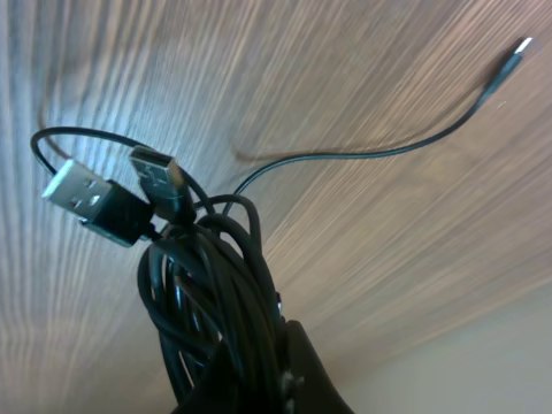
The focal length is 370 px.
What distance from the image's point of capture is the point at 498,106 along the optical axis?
0.723 feet

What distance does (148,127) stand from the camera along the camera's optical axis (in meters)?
0.199

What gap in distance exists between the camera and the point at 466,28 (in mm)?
178

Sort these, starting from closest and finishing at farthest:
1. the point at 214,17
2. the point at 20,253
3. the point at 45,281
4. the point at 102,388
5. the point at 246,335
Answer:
the point at 246,335 → the point at 214,17 → the point at 20,253 → the point at 45,281 → the point at 102,388

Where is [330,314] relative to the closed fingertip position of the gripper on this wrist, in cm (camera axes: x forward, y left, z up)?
(35.4, -6.8, -9.5)

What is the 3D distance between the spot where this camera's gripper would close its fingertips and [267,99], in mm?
135

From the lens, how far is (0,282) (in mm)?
300

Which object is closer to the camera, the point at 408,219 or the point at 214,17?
the point at 214,17

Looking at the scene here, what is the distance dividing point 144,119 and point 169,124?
1.3 centimetres

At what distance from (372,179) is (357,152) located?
32mm

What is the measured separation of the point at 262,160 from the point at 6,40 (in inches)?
5.39

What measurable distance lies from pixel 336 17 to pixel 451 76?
0.076m

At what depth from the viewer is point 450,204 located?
0.295 metres

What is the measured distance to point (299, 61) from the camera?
18.0 cm

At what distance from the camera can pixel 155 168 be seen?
0.363ft

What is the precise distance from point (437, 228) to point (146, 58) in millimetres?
266

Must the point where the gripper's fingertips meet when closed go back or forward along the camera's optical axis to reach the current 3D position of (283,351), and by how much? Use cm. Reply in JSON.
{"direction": "back", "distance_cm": 1.7}

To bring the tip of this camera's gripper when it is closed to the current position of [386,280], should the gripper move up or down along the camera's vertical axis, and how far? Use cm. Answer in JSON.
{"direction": "down", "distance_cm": 4.3}

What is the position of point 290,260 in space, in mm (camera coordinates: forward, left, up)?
(333, -13, -48)

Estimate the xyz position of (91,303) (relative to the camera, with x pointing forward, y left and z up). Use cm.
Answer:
(34.8, 17.5, -9.1)

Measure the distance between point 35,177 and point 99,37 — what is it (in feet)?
0.341

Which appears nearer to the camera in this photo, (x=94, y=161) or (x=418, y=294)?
(x=94, y=161)

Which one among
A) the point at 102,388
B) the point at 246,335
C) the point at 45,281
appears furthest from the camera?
the point at 102,388

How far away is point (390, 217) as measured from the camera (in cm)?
30.0

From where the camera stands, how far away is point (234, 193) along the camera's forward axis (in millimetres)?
250

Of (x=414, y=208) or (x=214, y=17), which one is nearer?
(x=214, y=17)

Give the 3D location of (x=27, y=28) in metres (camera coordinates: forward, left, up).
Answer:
(0.151, 0.103, 0.074)
